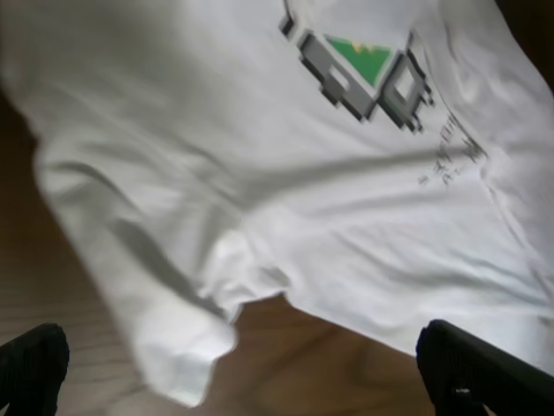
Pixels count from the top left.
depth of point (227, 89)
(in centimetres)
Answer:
24.5 centimeters.
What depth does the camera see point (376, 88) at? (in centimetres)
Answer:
31.3 centimeters.
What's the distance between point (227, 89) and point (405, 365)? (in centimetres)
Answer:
27.2 centimeters.
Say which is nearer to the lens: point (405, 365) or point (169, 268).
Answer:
Point (169, 268).
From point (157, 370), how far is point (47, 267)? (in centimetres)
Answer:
8.3 centimeters.
